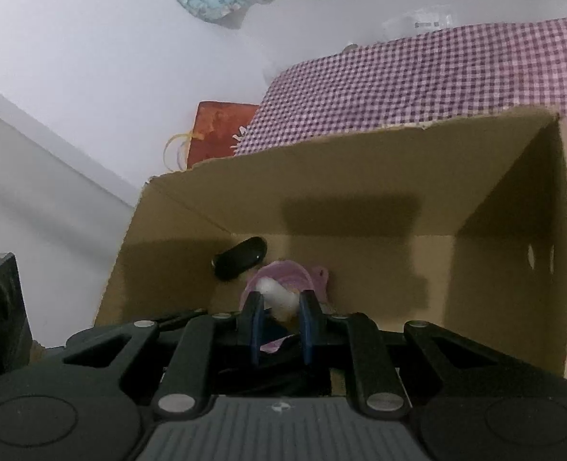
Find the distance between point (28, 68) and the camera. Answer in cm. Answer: 56.6 cm
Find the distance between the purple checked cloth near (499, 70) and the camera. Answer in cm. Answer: 24.1 cm
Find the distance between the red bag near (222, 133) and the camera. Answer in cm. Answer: 82.0 cm
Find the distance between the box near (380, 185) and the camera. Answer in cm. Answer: 19.5 cm
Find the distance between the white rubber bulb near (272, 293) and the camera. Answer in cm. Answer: 14.4 cm
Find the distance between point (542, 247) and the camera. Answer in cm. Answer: 17.2 cm
